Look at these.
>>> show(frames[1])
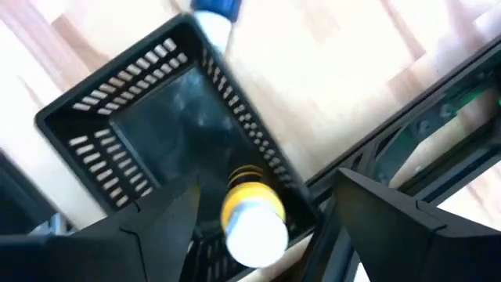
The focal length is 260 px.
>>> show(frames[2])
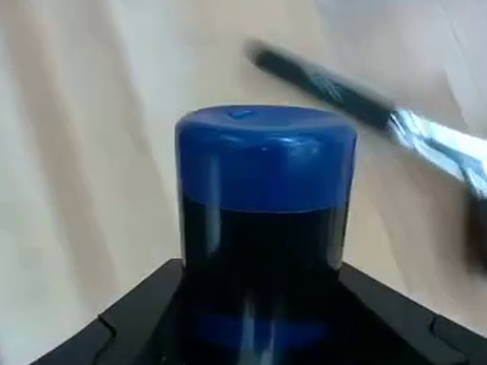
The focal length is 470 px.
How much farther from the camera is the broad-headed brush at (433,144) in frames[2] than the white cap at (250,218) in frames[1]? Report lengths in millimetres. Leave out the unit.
70
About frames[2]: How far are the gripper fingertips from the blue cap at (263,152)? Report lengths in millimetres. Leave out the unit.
47
